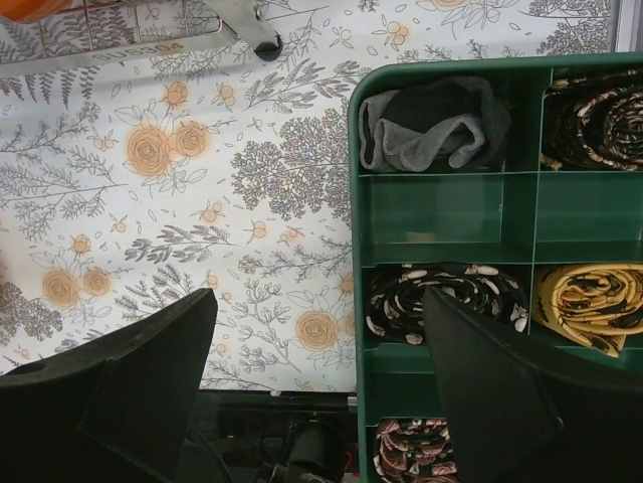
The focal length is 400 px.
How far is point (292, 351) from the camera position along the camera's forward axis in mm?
374

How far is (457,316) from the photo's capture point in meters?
0.110

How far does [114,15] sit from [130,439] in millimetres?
360

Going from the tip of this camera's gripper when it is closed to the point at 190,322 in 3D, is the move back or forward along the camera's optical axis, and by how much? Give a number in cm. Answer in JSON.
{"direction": "back", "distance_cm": 2.9}

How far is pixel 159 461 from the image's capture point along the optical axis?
98mm

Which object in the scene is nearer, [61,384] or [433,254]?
[61,384]

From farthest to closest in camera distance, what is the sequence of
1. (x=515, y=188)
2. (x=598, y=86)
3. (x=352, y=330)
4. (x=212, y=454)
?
1. (x=212, y=454)
2. (x=352, y=330)
3. (x=515, y=188)
4. (x=598, y=86)

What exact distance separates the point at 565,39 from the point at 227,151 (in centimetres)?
27.4

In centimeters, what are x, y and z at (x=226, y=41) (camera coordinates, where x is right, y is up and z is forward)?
(-6.5, 14.0, 26.9)

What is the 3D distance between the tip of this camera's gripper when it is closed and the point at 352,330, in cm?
22.2

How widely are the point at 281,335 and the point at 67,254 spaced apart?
0.733 ft

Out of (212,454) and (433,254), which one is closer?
(433,254)

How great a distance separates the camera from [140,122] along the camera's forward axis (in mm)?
342

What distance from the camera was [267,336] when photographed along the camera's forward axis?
14.70 inches

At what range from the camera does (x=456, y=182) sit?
0.317 metres

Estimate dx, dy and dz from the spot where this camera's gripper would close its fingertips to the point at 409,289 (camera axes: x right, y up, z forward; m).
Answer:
(0.064, -0.012, 0.134)

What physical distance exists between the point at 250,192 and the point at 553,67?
0.235m

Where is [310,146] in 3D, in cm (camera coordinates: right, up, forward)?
(-0.9, 8.3, 32.9)

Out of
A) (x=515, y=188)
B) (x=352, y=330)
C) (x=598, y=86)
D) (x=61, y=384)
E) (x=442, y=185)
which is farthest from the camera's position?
(x=352, y=330)

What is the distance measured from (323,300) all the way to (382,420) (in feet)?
0.364

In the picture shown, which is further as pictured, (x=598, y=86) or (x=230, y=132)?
(x=230, y=132)

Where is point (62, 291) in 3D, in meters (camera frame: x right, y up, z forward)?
(-0.259, -0.045, 0.391)

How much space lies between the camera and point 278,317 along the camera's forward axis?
36.8 cm

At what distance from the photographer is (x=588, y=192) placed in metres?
0.306

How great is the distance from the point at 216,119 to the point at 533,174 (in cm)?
24.8

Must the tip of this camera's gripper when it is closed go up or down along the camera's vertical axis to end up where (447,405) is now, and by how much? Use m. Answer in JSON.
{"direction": "down", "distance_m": 0.029}

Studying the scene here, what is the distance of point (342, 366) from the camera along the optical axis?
1.216ft
